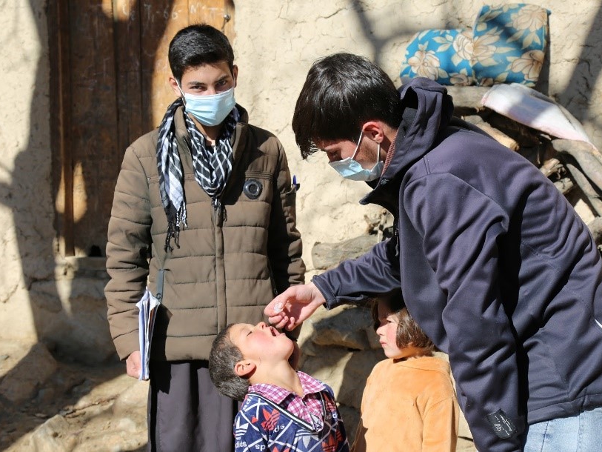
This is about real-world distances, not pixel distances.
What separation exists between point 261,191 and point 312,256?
4.45ft

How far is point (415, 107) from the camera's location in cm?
179

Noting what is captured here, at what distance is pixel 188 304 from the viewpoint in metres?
2.87

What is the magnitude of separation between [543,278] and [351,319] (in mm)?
2471

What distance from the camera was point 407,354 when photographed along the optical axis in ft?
9.14

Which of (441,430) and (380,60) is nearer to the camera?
(441,430)

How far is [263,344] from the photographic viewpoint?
8.77 ft

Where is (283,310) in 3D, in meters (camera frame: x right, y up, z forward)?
(-0.06, -0.28, 2.51)

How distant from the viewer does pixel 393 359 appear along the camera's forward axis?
287cm

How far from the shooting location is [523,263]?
1.65 meters

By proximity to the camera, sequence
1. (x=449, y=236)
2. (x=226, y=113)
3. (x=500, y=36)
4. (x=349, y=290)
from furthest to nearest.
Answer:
(x=500, y=36) > (x=226, y=113) > (x=349, y=290) > (x=449, y=236)

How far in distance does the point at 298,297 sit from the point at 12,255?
336cm

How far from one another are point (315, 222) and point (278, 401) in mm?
2100

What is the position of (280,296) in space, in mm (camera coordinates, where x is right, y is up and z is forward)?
(-68, -231, 2468)

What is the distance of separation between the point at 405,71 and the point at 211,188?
1.64 m

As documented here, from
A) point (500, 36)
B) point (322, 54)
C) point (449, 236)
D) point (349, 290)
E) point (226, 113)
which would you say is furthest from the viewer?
point (322, 54)

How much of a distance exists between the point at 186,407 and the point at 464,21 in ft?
8.27

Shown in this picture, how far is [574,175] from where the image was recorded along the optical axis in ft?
11.9

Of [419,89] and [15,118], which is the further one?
[15,118]

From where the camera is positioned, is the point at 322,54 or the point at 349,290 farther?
the point at 322,54

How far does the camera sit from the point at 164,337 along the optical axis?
114 inches

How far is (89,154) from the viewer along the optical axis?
516 centimetres

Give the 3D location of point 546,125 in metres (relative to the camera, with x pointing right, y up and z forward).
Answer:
(1.17, 0.48, 3.63)
